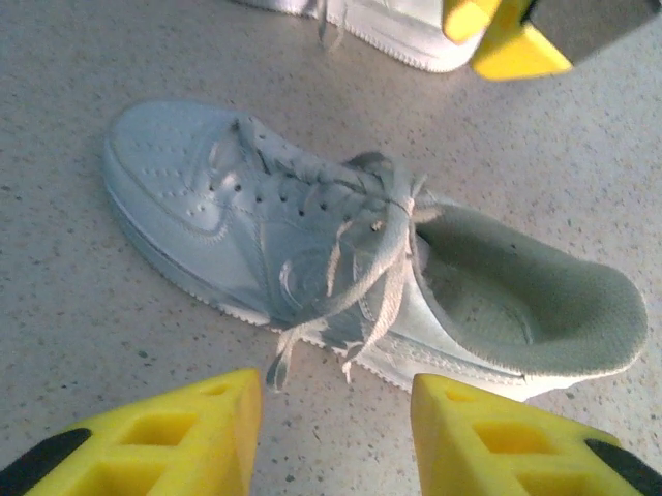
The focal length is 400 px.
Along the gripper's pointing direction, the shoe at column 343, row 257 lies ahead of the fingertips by 8.1 cm.
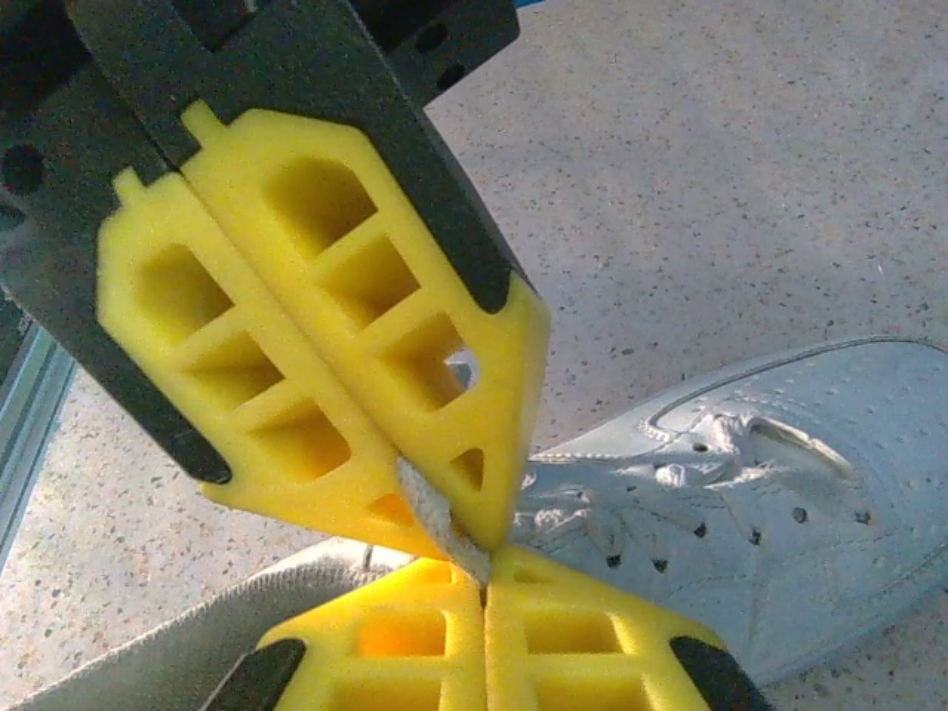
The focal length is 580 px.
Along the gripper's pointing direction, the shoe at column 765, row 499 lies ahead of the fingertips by 4.0 cm.
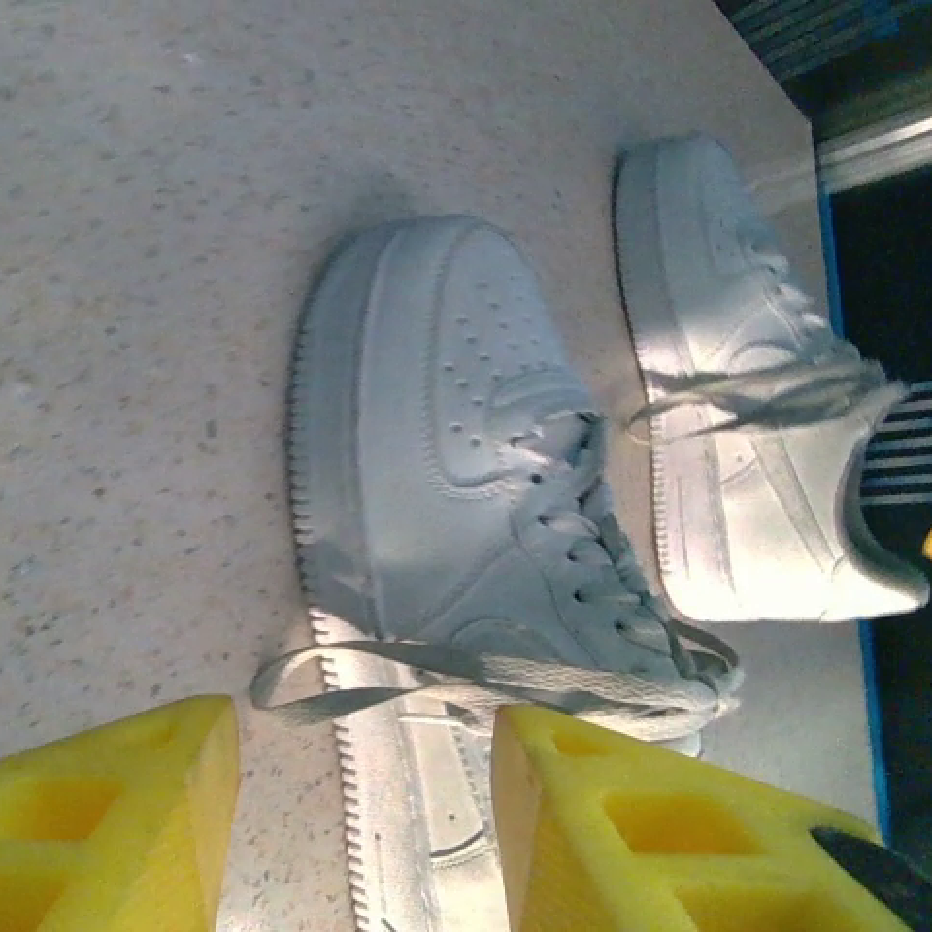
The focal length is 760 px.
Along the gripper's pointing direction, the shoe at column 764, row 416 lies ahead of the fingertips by 28.7 cm.
